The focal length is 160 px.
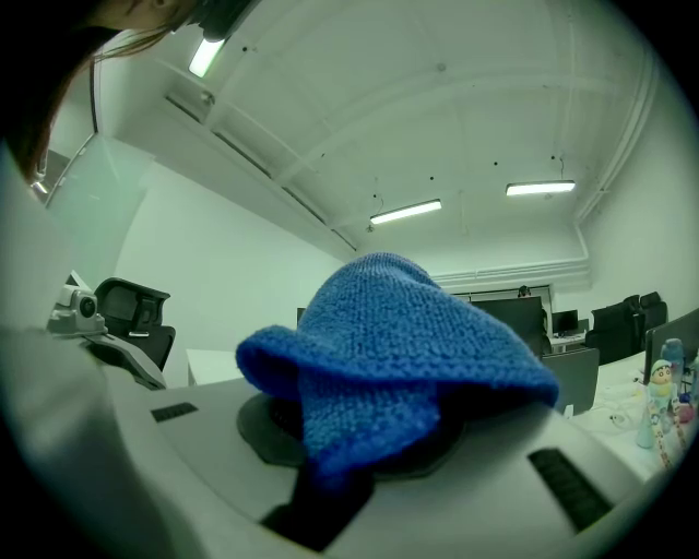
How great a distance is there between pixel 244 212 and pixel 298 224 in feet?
3.826

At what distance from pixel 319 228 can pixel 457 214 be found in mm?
2920

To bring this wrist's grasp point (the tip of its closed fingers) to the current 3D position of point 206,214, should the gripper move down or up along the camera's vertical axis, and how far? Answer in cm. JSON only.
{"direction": "up", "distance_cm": 80.9}

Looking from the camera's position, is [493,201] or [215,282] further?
[493,201]

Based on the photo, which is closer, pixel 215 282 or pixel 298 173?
pixel 215 282

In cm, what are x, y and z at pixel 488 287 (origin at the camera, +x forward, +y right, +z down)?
(281.0, 271.8, 24.9)

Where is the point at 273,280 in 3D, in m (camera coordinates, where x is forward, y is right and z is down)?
(2.296, -1.191, 0.068)

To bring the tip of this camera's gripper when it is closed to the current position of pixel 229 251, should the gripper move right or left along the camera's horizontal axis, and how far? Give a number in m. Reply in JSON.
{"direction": "left", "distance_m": 1.576}

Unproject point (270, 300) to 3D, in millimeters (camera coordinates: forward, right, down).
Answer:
(2183, -1191, 360)

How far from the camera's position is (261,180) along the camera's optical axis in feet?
7.949

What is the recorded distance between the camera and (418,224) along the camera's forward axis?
3.493 metres

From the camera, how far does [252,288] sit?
6.564 feet

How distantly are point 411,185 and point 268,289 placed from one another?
114.05 inches

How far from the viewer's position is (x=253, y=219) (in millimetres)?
2171

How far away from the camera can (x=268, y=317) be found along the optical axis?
6.907 feet

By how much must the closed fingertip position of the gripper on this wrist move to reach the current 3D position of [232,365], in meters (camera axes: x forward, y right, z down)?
(0.793, -0.830, 0.563)

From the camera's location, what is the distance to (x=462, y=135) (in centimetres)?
159.7

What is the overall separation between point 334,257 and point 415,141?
2.775 meters

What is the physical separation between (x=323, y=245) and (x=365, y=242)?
1.343 meters

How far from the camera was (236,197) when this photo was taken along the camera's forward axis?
2.084 metres

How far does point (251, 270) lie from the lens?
2.030m

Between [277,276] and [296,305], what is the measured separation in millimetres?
542

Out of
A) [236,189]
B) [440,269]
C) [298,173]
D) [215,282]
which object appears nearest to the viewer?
[215,282]

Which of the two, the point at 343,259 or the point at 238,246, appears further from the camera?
the point at 343,259

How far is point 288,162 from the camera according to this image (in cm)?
242.0

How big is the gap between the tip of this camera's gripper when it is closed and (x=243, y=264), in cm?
234.6

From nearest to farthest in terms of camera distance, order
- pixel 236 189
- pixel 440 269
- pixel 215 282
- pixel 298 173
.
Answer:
pixel 215 282 < pixel 236 189 < pixel 298 173 < pixel 440 269
